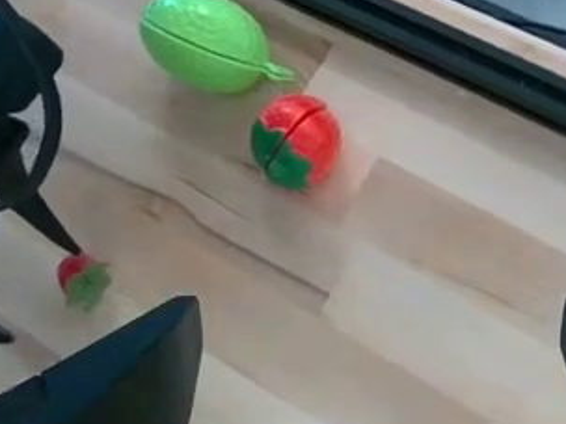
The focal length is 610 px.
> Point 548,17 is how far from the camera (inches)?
45.0 inches
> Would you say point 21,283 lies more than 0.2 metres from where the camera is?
Yes
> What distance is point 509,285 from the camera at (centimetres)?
28.4 centimetres
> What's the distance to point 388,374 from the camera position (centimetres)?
29.0 centimetres
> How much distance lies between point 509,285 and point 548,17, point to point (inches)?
40.9 inches
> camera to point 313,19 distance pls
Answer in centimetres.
33.9 centimetres
